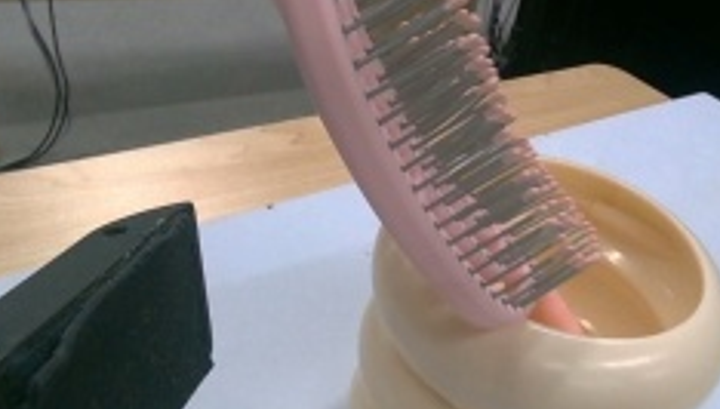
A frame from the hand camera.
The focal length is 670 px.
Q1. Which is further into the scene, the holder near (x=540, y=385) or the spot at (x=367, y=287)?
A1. spot at (x=367, y=287)

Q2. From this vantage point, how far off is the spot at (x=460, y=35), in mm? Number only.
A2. 102

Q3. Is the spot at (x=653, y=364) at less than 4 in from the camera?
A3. No

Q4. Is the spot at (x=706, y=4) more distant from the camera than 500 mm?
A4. Yes

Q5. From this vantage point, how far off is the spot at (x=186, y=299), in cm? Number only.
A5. 9.3

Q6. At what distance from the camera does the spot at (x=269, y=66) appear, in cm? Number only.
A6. 195.7

